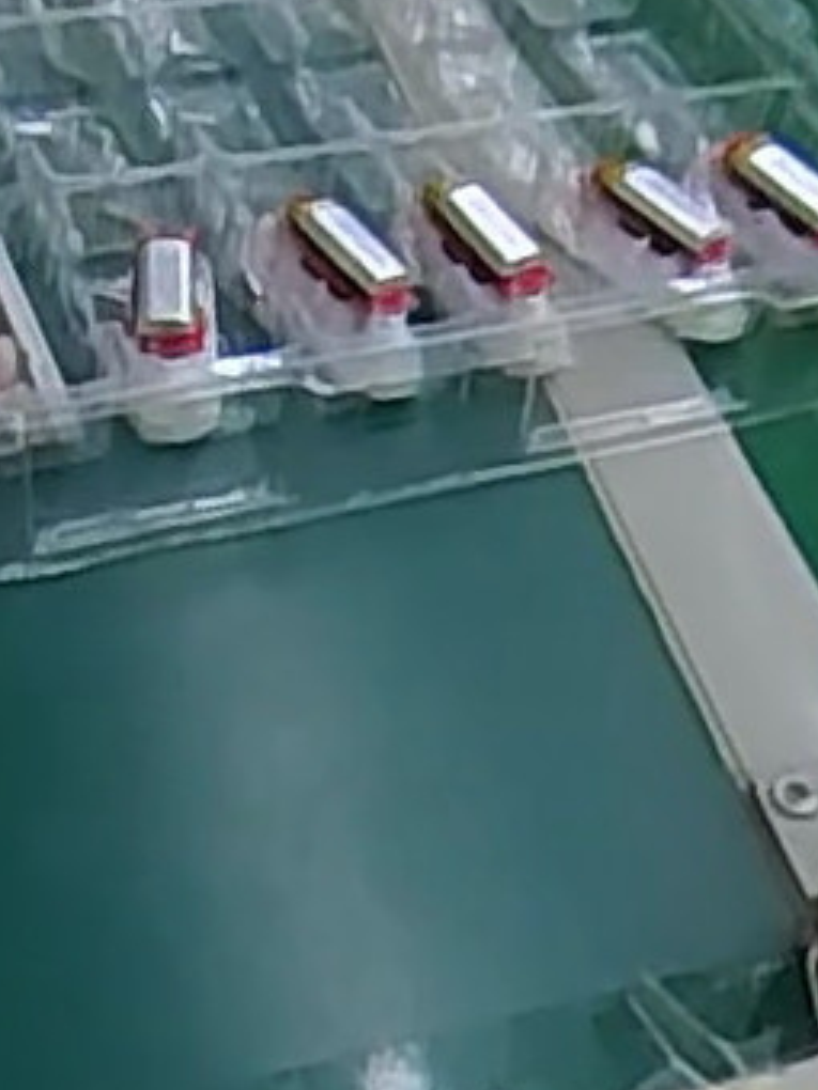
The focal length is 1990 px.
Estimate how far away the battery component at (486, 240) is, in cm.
48.9
